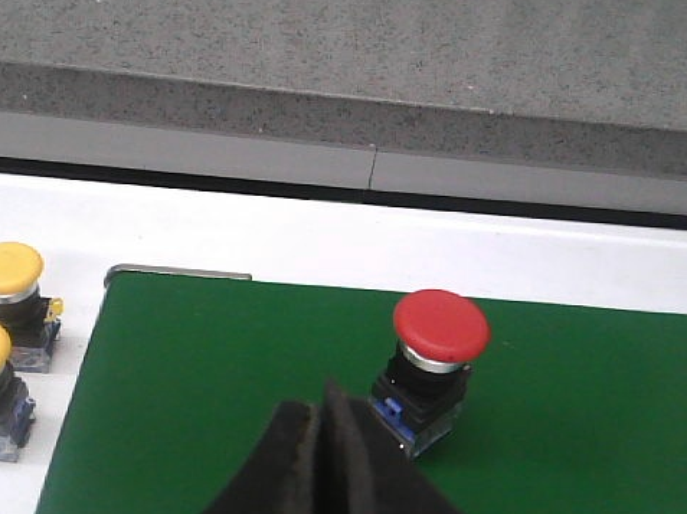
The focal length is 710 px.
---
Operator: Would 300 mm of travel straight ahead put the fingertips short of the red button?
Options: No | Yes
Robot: No
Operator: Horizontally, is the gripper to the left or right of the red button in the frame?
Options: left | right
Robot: left
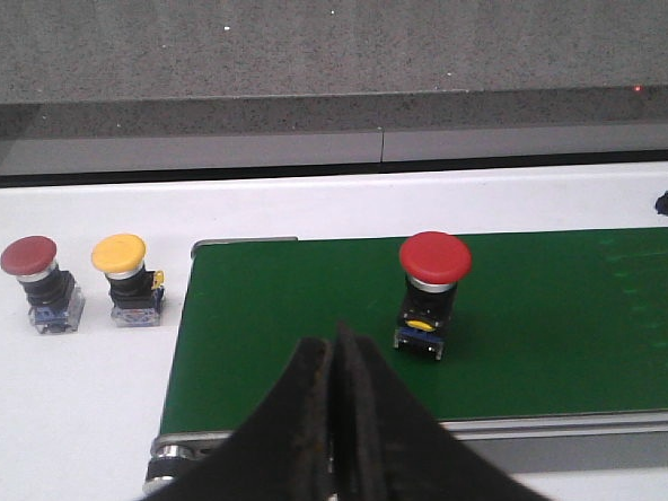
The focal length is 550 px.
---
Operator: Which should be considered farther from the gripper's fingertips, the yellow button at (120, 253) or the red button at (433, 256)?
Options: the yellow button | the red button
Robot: the yellow button
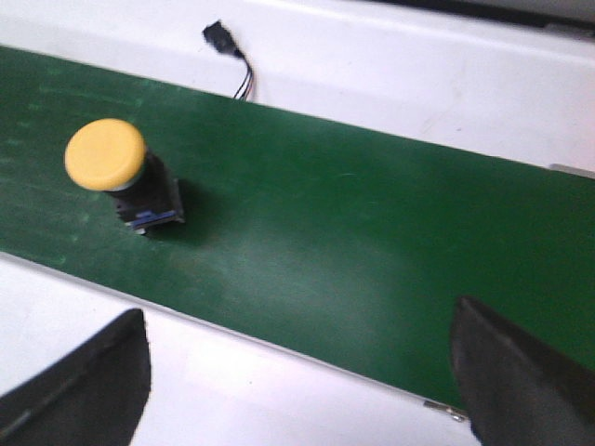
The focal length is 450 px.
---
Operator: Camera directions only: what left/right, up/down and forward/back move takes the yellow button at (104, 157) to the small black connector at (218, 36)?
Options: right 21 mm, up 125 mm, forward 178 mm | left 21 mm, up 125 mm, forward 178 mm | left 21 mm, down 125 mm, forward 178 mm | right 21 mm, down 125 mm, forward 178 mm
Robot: right 21 mm, up 125 mm, forward 178 mm
